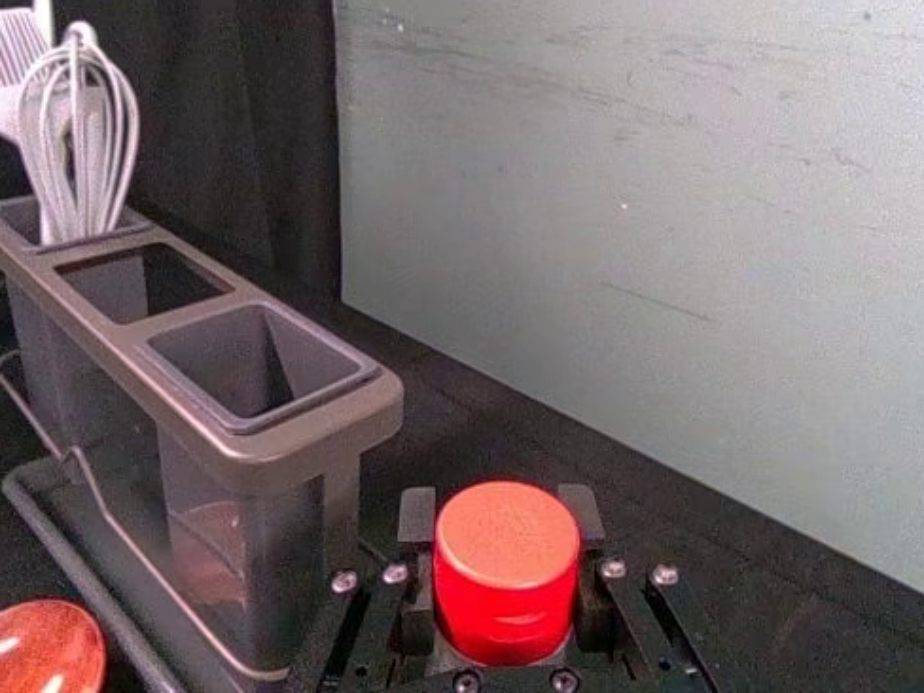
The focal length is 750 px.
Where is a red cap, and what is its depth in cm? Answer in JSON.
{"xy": [508, 540], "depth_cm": 13.3}
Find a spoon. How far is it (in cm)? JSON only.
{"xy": [36, 646], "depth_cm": 28.9}
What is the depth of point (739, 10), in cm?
63.5
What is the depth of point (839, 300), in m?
0.644
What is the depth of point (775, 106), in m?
0.637
